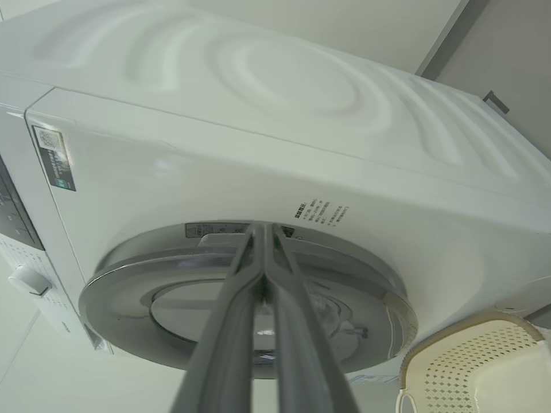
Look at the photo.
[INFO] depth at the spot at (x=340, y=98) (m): 0.332
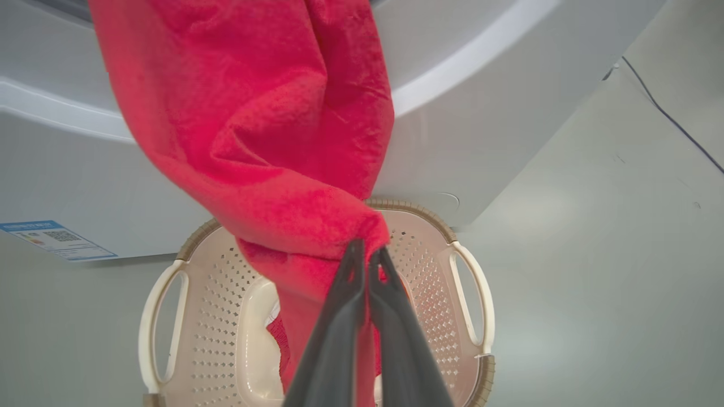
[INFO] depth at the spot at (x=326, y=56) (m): 0.160
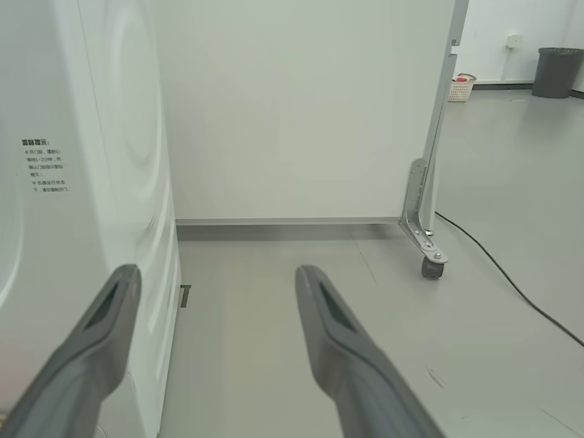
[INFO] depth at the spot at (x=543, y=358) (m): 0.759
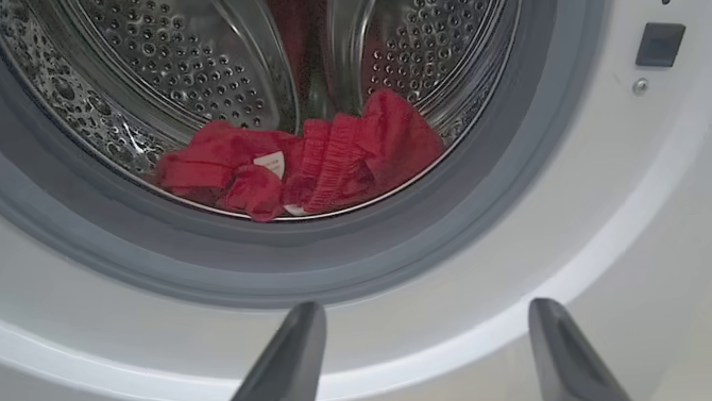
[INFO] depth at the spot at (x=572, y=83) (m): 0.241
